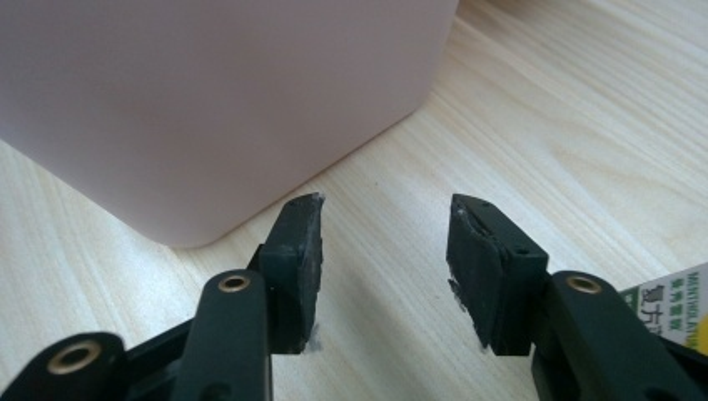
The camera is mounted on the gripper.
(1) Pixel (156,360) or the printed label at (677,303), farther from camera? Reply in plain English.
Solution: In this photo, of pixel (156,360) and the printed label at (677,303), the more distant one is the printed label at (677,303).
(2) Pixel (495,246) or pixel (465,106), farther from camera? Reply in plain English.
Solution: In this photo, of pixel (495,246) and pixel (465,106), the more distant one is pixel (465,106).
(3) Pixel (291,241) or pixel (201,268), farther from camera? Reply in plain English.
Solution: In this photo, of pixel (291,241) and pixel (201,268), the more distant one is pixel (201,268).
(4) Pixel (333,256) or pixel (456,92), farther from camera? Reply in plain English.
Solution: In this photo, of pixel (333,256) and pixel (456,92), the more distant one is pixel (456,92).
